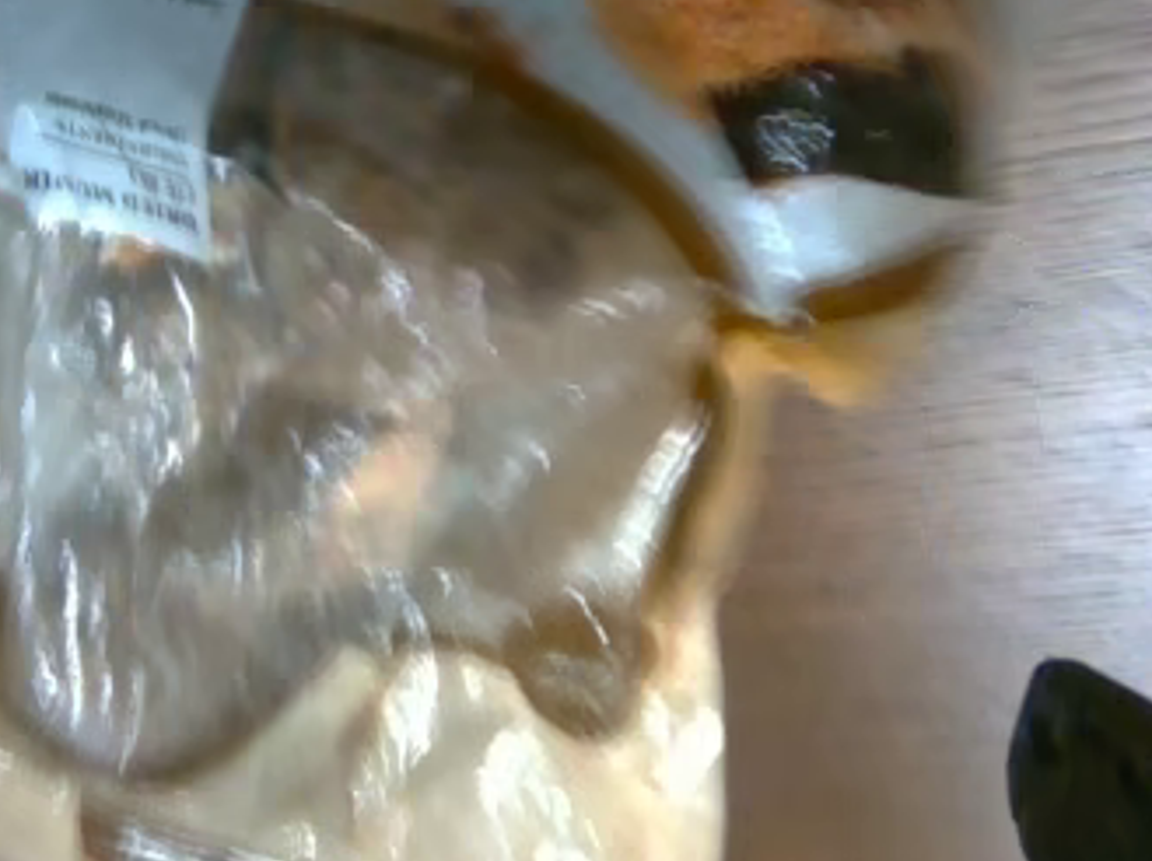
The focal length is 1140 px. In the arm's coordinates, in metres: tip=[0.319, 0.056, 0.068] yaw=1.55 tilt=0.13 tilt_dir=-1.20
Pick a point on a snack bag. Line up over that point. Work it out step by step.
Snack bag: at (299, 372)
Where the gripper would land: (508, 420)
Error right in the image ≈ -0.025 m
Error up in the image ≈ 0.003 m
Image right, in the arm's axes = (cos(yaw), sin(yaw)) = (cos(1.55), sin(1.55)) = (0.021, 1.000)
Image up, in the arm's axes = (-sin(yaw), cos(yaw)) = (-1.000, 0.021)
Move = error right × image right + error up × image up = -0.025 × (0.021, 1.000) + 0.003 × (-1.000, 0.021) = (-0.004, -0.025) m
Target = tip + move = (0.319, 0.056) + (-0.004, -0.025) = (0.315, 0.031) m
Length of the move = √((-0.004)² + (-0.025)²) = 0.025 m
Already lined up (within 0.02 m)? 0.025 ≥ 0.02, so no
